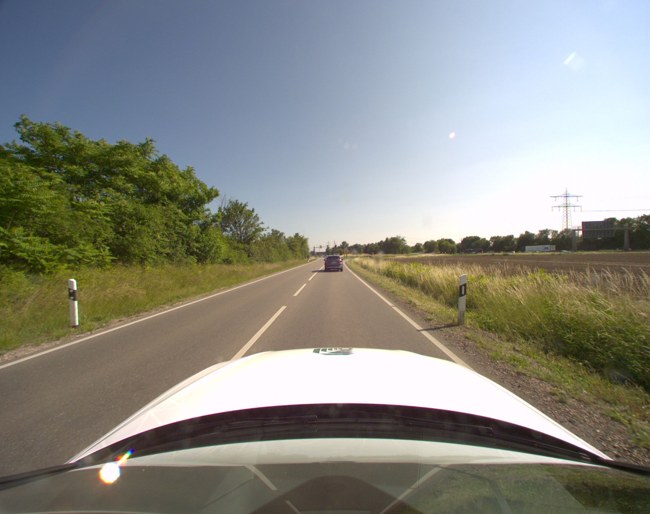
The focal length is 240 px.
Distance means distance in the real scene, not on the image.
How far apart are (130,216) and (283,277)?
940cm

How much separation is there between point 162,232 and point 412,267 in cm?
1411

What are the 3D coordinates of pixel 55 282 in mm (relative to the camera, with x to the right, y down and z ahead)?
(-9053, 865, 8020)

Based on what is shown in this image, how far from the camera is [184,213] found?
17144 mm

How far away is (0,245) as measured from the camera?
22.8ft

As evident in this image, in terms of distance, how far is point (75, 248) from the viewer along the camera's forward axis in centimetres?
948

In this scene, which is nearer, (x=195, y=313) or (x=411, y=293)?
(x=195, y=313)

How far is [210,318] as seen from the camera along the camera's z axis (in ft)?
19.9

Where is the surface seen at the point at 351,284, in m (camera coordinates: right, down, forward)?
(1.19, 1.51, 12.87)

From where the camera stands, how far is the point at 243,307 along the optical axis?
7404mm

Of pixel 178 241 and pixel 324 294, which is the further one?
pixel 178 241

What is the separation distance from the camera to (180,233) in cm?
1568

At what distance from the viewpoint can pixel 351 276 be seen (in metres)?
17.9

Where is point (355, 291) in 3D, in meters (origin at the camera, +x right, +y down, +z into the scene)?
(1.12, 1.52, 10.38)

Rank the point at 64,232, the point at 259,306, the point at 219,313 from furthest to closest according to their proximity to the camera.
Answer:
the point at 64,232 → the point at 259,306 → the point at 219,313

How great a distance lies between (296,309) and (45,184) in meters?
9.38

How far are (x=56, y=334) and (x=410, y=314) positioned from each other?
25.5 ft

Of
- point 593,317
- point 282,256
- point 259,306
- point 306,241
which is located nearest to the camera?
point 593,317

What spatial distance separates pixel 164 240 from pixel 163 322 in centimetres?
947

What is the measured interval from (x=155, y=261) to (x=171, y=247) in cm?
227

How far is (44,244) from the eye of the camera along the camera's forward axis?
827cm

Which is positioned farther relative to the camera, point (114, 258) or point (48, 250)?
point (114, 258)

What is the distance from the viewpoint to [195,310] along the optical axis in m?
7.00
